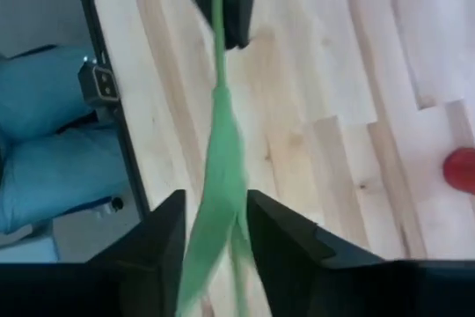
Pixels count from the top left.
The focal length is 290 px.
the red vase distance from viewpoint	0.30 m
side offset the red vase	0.28 m to the right
